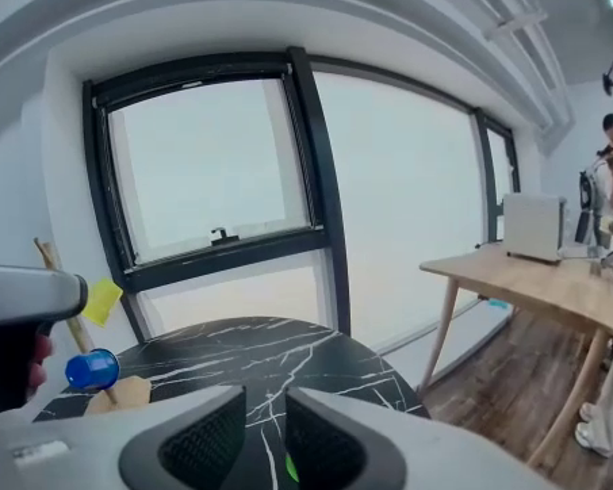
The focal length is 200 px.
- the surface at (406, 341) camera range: 1295 millimetres
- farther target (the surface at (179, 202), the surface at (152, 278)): the surface at (179, 202)
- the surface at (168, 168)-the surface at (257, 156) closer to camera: the surface at (168, 168)
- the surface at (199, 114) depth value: 757 millimetres
